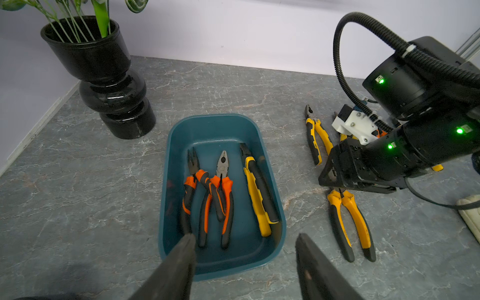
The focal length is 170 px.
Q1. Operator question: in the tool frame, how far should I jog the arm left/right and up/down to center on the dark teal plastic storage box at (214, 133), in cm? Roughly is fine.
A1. Left: 6 cm, then down: 5 cm.

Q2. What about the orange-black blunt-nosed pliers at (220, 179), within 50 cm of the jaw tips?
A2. Yes.

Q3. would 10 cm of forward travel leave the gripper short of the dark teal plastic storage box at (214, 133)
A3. Yes.

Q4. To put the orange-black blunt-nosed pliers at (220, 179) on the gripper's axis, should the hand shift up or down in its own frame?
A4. Down.

